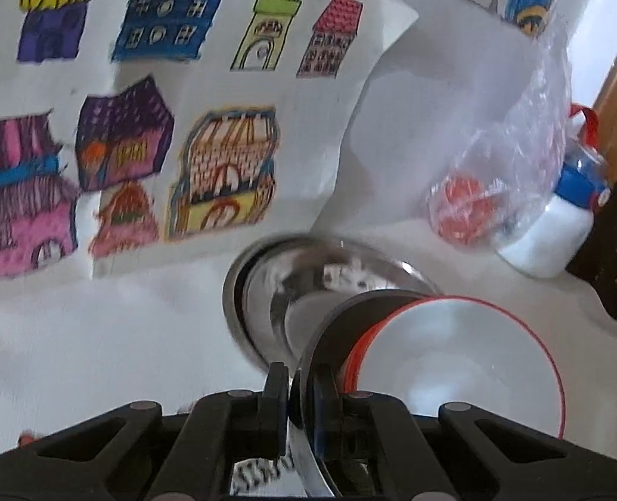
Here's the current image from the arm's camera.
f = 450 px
[request] The bowl at (465, 365) and the spot at pixel (362, 226): which of them is farther from the lens? Return JSON.
[reply] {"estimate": "spot at pixel (362, 226)"}
[request] Is the spot at pixel (24, 419) less than 10 in out from the lens? Return JSON.
[reply] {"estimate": true}
[request] How far does the spot at pixel (505, 497) lie from the point of view of this shot in inches? Round it. Return JSON.
[reply] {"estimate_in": 2}
[request] Looking at this photo, is the spot at pixel (290, 66) farther from the camera than the spot at pixel (67, 390)? Return JSON.
[reply] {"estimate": true}
[request] Is the spot at pixel (380, 422) further back in the scene than the spot at pixel (324, 62)? Return JSON.
[reply] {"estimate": false}
[request] Between the bowl at (465, 365) and the spot at pixel (380, 422), how far is it in inches? Round it. Return JSON.
[reply] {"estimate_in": 4}
